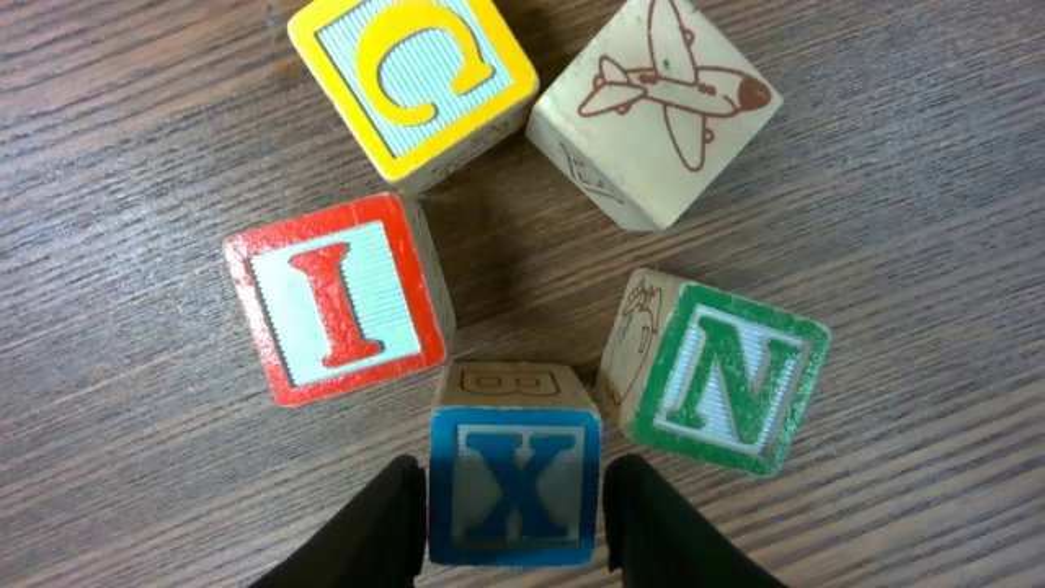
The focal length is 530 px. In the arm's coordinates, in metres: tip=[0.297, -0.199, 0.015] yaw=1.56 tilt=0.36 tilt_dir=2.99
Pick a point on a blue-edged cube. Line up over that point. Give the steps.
Blue-edged cube: pixel (516, 423)
Going straight down, the gripper lands at: (517, 482)
Gap right in the image ~ 0.000 m
Gap up in the image ~ 0.013 m
Image right, in the arm's axes = (cos(yaw), sin(yaw)) = (cos(1.56), sin(1.56)) = (0.011, 1.000)
Image up, in the arm's axes = (-sin(yaw), cos(yaw)) = (-1.000, 0.011)
Move = gap right * image right + gap up * image up = 0.000 * (0.011, 1.000) + 0.013 * (-1.000, 0.011) = (-0.013, 0.000) m
Goal = tip + move = (0.297, -0.199) + (-0.013, 0.000) = (0.284, -0.199) m
Length of the move = sqrt((-0.013)**2 + 0.000**2) = 0.013 m
Lined up already (within 0.02 m)? 0.013 < 0.02, so yes
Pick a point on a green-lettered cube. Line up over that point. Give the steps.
Green-lettered cube: pixel (712, 358)
Going straight down, the gripper lands at: (517, 482)
Gap right in the image ~ 0.034 m
Gap up in the image ~ 0.023 m
Image right, in the arm's axes = (cos(yaw), sin(yaw)) = (cos(1.56), sin(1.56)) = (0.011, 1.000)
Image up, in the arm's axes = (-sin(yaw), cos(yaw)) = (-1.000, 0.011)
Move = gap right * image right + gap up * image up = 0.034 * (0.011, 1.000) + 0.023 * (-1.000, 0.011) = (-0.023, 0.034) m
Goal = tip + move = (0.297, -0.199) + (-0.023, 0.034) = (0.274, -0.165) m
Length of the move = sqrt((-0.023)**2 + 0.034**2) = 0.041 m
Lined up already (within 0.02 m)? 0.041 >= 0.02, so no
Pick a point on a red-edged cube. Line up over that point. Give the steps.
Red-edged cube: pixel (335, 268)
Going straight down, the gripper lands at: (517, 482)
Gap right in the image ~ -0.029 m
Gap up in the image ~ 0.039 m
Image right, in the arm's axes = (cos(yaw), sin(yaw)) = (cos(1.56), sin(1.56)) = (0.011, 1.000)
Image up, in the arm's axes = (-sin(yaw), cos(yaw)) = (-1.000, 0.011)
Move = gap right * image right + gap up * image up = -0.029 * (0.011, 1.000) + 0.039 * (-1.000, 0.011) = (-0.039, -0.029) m
Goal = tip + move = (0.297, -0.199) + (-0.039, -0.029) = (0.258, -0.228) m
Length of the move = sqrt((-0.039)**2 + (-0.029)**2) = 0.049 m
Lined up already (within 0.02 m)? 0.049 >= 0.02, so no
